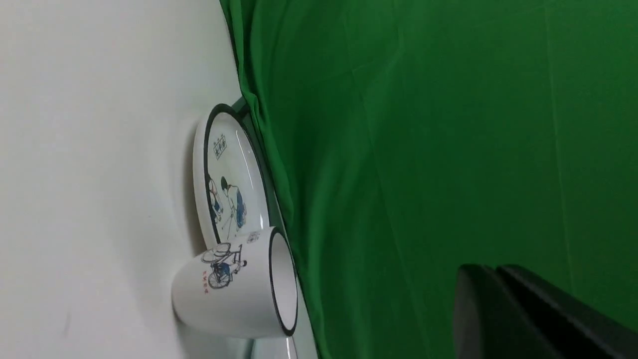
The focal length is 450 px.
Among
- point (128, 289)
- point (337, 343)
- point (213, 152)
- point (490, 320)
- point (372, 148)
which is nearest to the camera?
point (490, 320)

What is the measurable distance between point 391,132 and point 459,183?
117 millimetres

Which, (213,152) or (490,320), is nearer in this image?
(490,320)

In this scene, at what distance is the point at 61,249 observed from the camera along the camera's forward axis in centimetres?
22.8

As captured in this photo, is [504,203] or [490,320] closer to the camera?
[490,320]

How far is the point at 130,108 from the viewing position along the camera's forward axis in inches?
12.85

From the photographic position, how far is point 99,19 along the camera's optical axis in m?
0.308

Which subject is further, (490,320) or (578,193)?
(578,193)

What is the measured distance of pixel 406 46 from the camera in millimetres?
591

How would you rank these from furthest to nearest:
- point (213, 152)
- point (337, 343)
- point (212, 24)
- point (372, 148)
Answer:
point (337, 343)
point (372, 148)
point (212, 24)
point (213, 152)

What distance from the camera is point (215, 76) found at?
53.0cm

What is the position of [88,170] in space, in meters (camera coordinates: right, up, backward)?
(-0.135, 0.009, -0.263)

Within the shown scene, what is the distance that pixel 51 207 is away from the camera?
227 millimetres

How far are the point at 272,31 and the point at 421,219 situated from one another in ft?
1.101

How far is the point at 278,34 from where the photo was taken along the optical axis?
0.595 meters

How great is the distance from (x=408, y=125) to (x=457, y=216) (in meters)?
0.146

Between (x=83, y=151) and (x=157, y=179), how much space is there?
0.283 feet

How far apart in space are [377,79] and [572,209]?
1.026ft

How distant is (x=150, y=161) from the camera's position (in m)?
0.340

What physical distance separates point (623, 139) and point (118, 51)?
0.576 m

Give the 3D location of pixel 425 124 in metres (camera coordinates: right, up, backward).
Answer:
(0.143, 0.083, -0.612)

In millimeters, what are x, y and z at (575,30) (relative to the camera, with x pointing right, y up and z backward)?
(306, 185, -540)

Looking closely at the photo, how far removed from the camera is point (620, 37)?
1.745 feet
